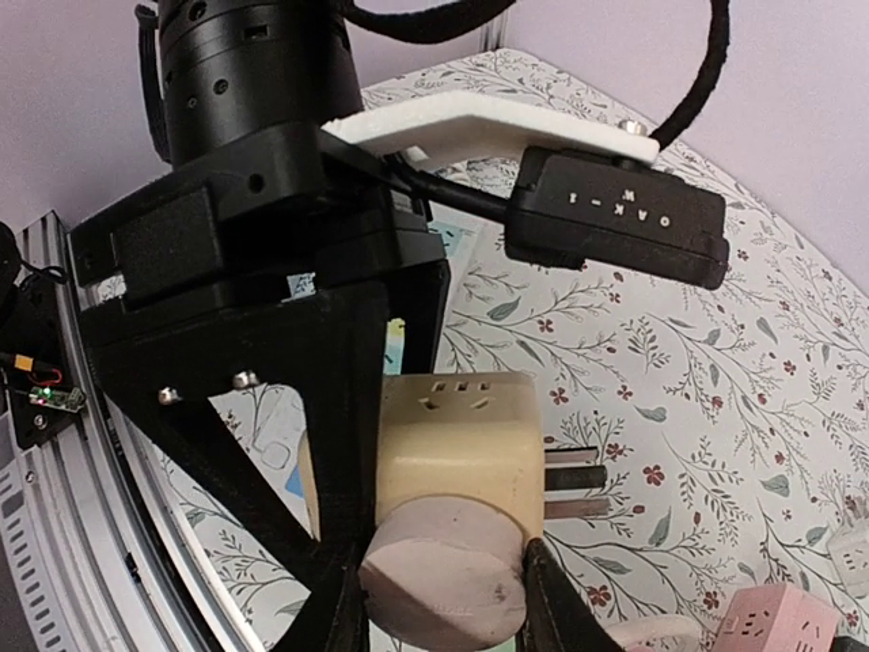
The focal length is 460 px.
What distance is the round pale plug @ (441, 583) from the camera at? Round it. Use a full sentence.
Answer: In this image, the depth of the round pale plug @ (441, 583) is roughly 3 inches.
